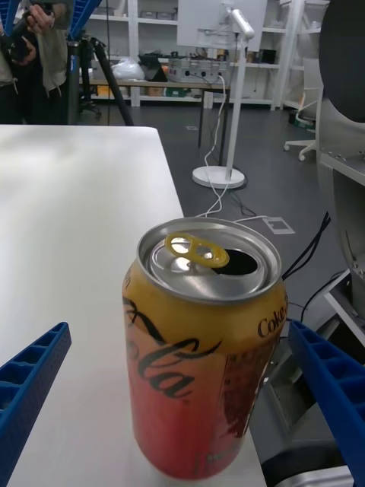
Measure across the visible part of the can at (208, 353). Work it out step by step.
Actual size ≈ 12.8 cm
Endpoints: (199, 217), (217, 472)
Size in pixels = √((217 − 199)² + (472 − 217)²) = 256 px
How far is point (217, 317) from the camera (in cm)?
9.7
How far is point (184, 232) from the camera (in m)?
0.129
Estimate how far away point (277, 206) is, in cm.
218.1
